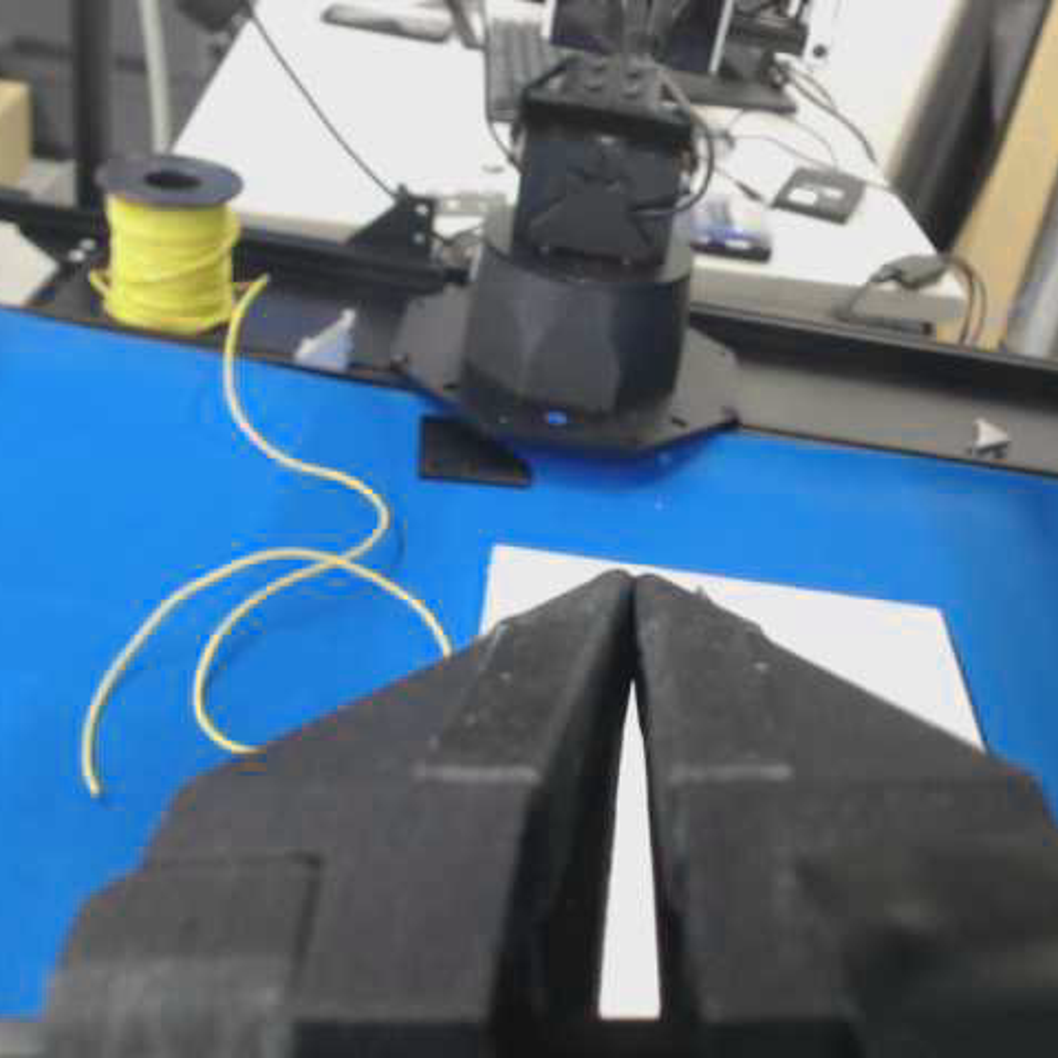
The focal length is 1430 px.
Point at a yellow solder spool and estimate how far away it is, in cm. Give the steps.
Pixel: (166, 245)
Opposite edges: (160, 332), (175, 156)
Span in the image = √((175 − 160)² + (332 − 156)²) = 177 px
Actual span ≈ 10.3 cm
Distance from the camera = focal length × actual span ÷ span in the image = 1430 × 10.3 ÷ 177 = 83.2 cm
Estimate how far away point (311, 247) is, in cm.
92.6
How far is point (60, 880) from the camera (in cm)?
47.3
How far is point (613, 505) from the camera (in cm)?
74.4
